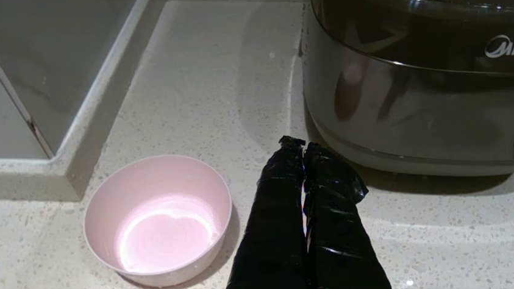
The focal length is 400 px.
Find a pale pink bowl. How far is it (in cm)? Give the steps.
Position in the image: (159, 206)
Edge pixels: (134, 281), (178, 155)
Span in the image = sqrt((178 - 134)^2 + (281 - 155)^2) = 133 px
Real span ≈ 11.6 cm
Distance = focal length * real span / span in the image = 400 * 11.6 / 133 = 34.9 cm
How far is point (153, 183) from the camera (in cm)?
36.8
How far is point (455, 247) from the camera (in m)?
0.346
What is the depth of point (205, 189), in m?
0.358
